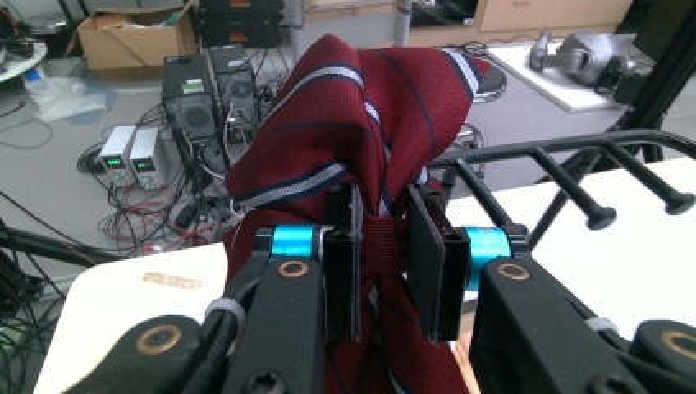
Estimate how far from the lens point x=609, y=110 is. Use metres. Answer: 1.972 m
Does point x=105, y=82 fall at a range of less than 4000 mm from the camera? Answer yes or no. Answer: Yes
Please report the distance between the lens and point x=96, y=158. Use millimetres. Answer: 1503 mm
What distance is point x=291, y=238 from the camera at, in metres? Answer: 0.083 m
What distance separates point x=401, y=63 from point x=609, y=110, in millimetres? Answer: 2411 mm
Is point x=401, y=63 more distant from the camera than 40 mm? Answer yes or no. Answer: Yes
